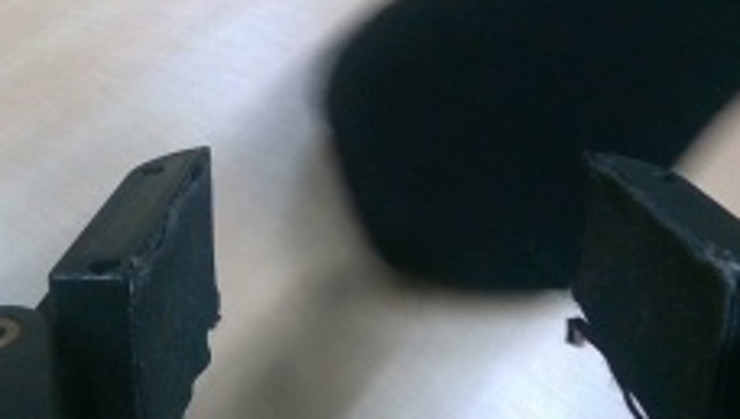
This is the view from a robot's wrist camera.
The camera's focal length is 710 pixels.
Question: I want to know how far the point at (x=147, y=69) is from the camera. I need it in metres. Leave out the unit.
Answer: 0.157

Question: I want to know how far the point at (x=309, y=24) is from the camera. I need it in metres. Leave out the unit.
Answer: 0.173

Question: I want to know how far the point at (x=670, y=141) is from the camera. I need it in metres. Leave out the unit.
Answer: 0.185

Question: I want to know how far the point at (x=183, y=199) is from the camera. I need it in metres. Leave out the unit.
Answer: 0.088

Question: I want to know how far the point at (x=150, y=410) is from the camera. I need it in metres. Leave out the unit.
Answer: 0.075

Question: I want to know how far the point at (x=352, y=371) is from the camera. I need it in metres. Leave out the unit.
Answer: 0.144

